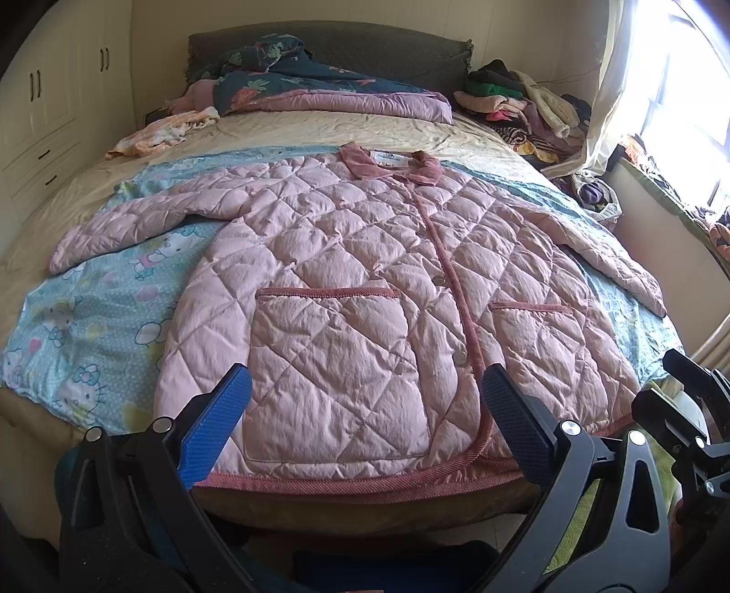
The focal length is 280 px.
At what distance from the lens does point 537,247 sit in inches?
15.36

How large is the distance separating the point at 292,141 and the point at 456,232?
59.8 centimetres

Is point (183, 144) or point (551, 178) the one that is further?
point (551, 178)

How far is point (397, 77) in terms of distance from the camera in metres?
1.551

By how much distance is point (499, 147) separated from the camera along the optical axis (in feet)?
3.240

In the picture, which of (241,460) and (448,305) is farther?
(448,305)

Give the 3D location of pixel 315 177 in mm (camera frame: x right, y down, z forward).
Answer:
(-88, -205, 474)

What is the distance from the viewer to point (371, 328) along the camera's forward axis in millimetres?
248

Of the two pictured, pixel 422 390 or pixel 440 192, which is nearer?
pixel 422 390

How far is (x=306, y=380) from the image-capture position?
20.8 centimetres

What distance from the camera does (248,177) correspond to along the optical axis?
451 mm

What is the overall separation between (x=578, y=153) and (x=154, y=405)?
7.160ft

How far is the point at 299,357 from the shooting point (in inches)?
8.67

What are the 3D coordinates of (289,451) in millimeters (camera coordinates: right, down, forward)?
(-54, 116, 172)

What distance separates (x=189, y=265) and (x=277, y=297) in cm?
16.4

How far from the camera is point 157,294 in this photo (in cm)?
27.3

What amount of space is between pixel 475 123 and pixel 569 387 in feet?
5.333

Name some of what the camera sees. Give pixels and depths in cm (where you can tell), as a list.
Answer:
- pink quilted jacket (346, 292): 27.5 cm
- headboard (329, 46)
- light blue cartoon-print sheet (91, 329)
- bed (319, 132): 80.9 cm
